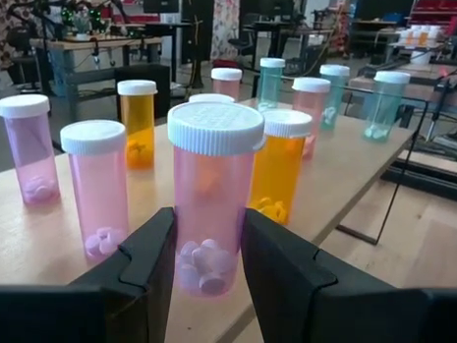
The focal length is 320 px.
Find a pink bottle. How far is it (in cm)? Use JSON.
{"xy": [215, 128], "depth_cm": 8.2}
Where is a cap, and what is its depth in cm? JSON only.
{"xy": [23, 106], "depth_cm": 16.7}
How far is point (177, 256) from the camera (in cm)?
10.8
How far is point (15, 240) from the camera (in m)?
0.163
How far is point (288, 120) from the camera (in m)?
0.150
